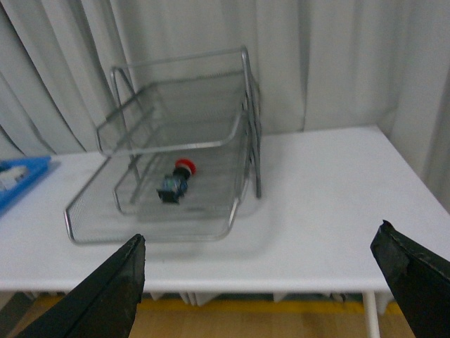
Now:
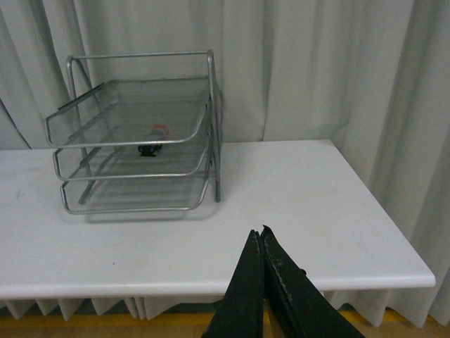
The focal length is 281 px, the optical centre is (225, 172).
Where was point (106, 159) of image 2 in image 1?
[151, 159]
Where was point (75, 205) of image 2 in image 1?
[126, 206]
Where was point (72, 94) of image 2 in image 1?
[117, 101]
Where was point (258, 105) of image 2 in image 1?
[297, 96]
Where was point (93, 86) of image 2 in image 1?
[135, 90]
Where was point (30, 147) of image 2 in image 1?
[85, 150]
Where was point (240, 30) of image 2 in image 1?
[275, 20]
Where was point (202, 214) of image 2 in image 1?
[244, 211]
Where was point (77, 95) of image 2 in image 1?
[122, 103]
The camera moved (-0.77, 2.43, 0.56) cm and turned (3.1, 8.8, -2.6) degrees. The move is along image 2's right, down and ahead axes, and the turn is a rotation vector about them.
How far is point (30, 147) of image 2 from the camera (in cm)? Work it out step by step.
Same point in image 1: (85, 150)
Lens distortion: small
Without the rotation = (85, 150) rotated by (-3.1, -8.8, 2.6) degrees = (28, 156)
Shift in y = 156 - 147 = 9 px, too small to triangulate
Depth ≈ 78.0 cm
